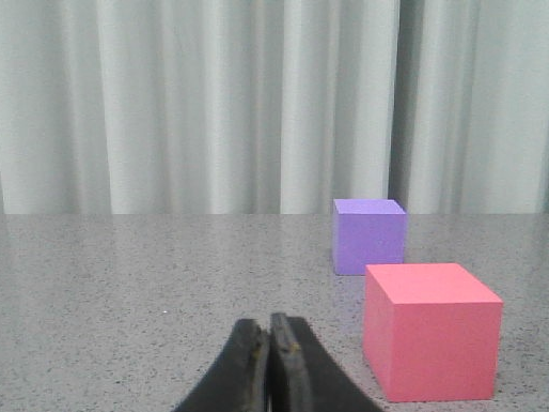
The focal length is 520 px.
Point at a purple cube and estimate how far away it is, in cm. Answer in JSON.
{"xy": [369, 235], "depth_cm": 47.9}
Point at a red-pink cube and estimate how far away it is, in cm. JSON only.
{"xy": [432, 331], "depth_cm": 28.8}
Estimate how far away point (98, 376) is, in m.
0.326
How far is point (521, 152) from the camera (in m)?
0.706
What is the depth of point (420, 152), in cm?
70.6
